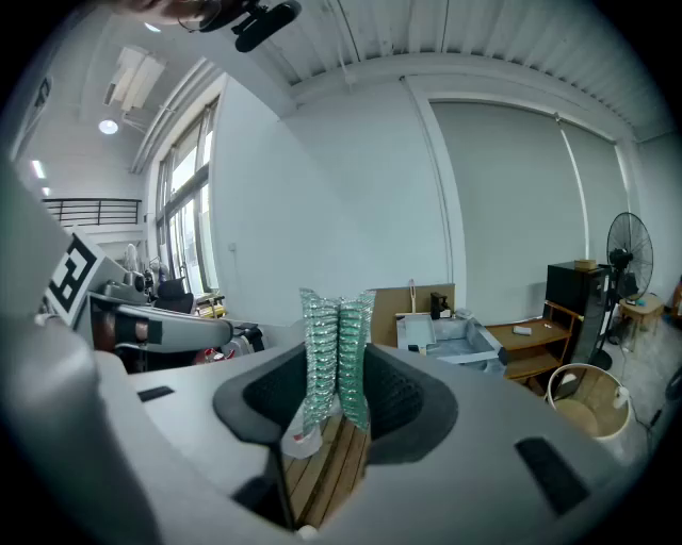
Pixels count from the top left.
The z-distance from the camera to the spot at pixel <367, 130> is 1.00 metres.
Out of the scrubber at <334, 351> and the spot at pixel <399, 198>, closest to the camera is the scrubber at <334, 351>.
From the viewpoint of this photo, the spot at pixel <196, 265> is 2.28 metres away.
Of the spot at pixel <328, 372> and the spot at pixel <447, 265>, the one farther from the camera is the spot at pixel <447, 265>.
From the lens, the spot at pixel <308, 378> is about 0.09 metres away.
